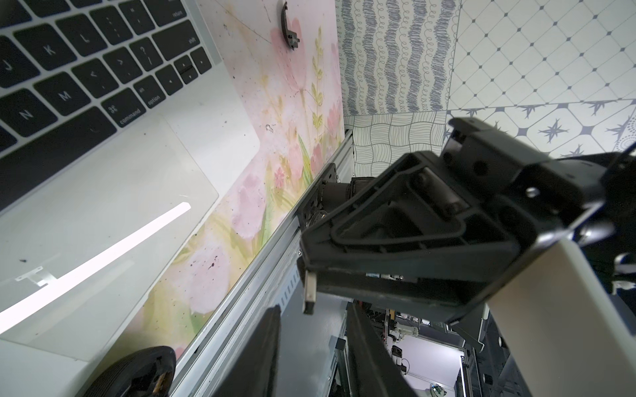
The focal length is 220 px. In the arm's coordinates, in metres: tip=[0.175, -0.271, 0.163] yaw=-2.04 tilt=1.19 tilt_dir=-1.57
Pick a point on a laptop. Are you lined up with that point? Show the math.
Laptop: pixel (129, 139)
Where the gripper would land if lowered straight down: (119, 266)
Error right in the picture ≈ 0.002 m
Error up in the picture ≈ 0.083 m
Picture right, in the arm's axes = (cos(yaw), sin(yaw)) = (cos(-2.04), sin(-2.04)) = (-0.452, -0.892)
Picture up, in the arm's axes = (-sin(yaw), cos(yaw)) = (0.892, -0.452)
Move = error right × picture right + error up × picture up = 0.002 × (-0.452, -0.892) + 0.083 × (0.892, -0.452) = (0.073, -0.039) m
Target = tip + move = (0.175, -0.271) + (0.073, -0.039) = (0.248, -0.310) m
Distance to move = √(0.073² + (-0.039)²) = 0.083 m
Lined up (within 0.02 m)? 0.083 ≥ 0.02, so no
